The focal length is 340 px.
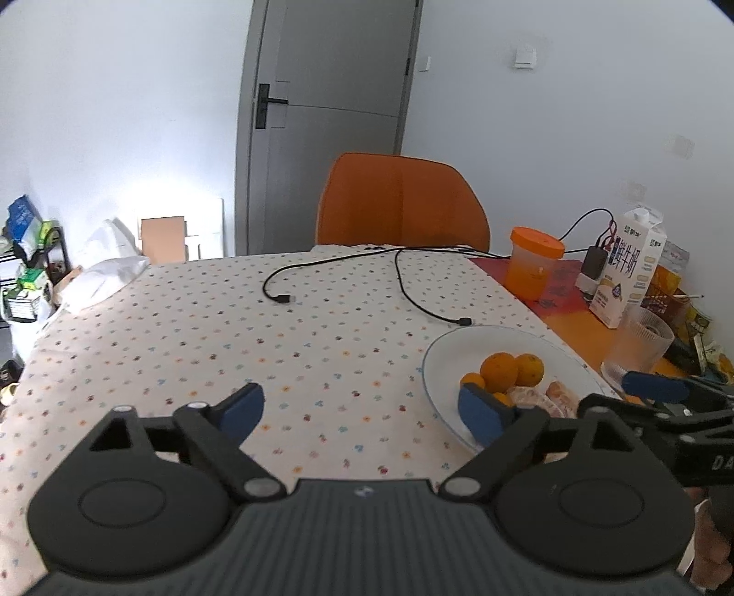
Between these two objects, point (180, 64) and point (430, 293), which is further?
point (180, 64)

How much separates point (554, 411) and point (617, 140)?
0.862 meters

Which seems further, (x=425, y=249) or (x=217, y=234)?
(x=217, y=234)

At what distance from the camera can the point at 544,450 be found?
84mm

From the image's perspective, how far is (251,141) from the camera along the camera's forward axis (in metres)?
1.453

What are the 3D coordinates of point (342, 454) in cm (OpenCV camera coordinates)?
(-1.7, 11.8, 25.4)

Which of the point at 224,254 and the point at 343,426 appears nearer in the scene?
the point at 343,426

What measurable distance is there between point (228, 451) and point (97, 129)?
1.834 meters

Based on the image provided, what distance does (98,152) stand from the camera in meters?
1.151

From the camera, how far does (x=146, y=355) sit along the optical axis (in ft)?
1.017

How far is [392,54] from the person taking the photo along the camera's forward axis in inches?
56.74

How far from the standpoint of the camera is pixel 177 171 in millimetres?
1394

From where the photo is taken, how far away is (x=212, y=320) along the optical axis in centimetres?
38.2

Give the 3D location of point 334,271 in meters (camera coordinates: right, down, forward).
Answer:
(-0.046, -0.054, 0.535)

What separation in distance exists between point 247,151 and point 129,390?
1508 mm

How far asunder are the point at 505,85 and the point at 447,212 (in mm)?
665

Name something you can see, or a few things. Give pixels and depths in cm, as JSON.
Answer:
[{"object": "orange chair", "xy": [399, 202], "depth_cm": 84.7}, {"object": "orange-lidded cup", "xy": [535, 266], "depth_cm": 52.1}, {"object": "milk carton", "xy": [629, 275], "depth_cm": 45.5}, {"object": "plate", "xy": [436, 367], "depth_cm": 31.5}]

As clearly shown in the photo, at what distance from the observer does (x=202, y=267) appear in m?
0.497
